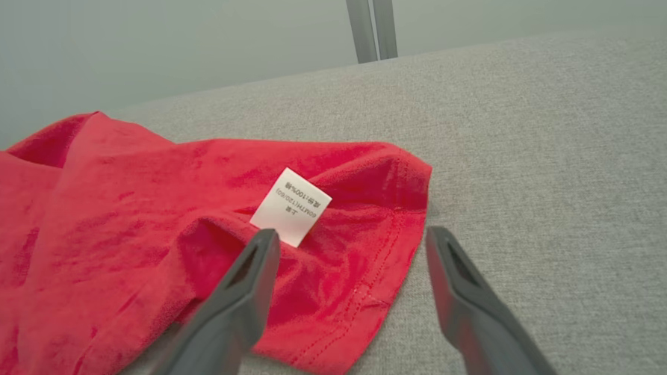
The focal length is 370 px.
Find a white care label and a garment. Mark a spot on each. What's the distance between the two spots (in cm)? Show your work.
White care label: at (294, 204), depth ≈ 17.0 cm
Garment: at (65, 245), depth ≈ 18.8 cm
Gap in the image plane ≈ 12.4 cm
Depth gap = 18.8 − 17.0 = 1.8 cm
Straight-line distance = √(gap in the image plane² + depth gap²) = √(12.4² + 1.8²) = 12.5 cm
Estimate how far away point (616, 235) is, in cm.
16.7
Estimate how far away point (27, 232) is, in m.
0.21
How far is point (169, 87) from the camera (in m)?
0.75
